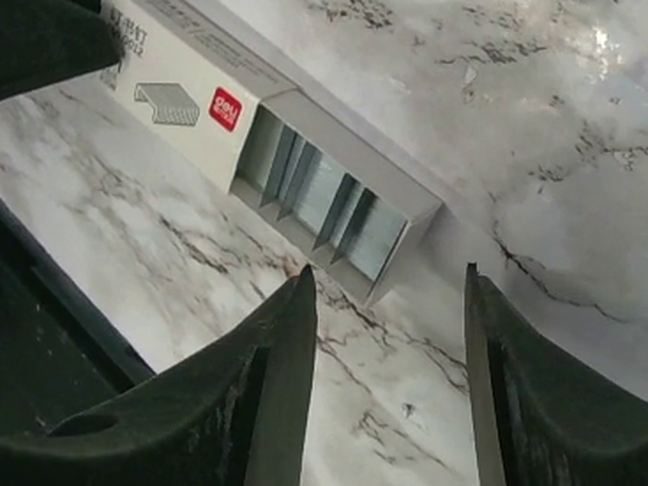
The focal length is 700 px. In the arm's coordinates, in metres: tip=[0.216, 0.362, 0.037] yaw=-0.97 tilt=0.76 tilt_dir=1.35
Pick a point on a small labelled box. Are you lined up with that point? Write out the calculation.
Small labelled box: pixel (195, 85)
Spot straight below the gripper: (441, 255)
Error right in the image ≈ -0.058 m
Error up in the image ≈ 0.039 m
Image right, in the arm's axes = (cos(yaw), sin(yaw)) = (cos(-0.97), sin(-0.97)) = (0.565, -0.825)
Image up, in the arm's axes = (-sin(yaw), cos(yaw)) = (0.825, 0.565)
Move = error right × image right + error up × image up = -0.058 × (0.565, -0.825) + 0.039 × (0.825, 0.565) = (-0.001, 0.070) m
Target = tip + move = (0.216, 0.362) + (-0.001, 0.070) = (0.215, 0.432) m
Length of the move = √((-0.001)² + 0.070²) = 0.070 m
Lined up (within 0.02 m)? 0.070 ≥ 0.02, so no
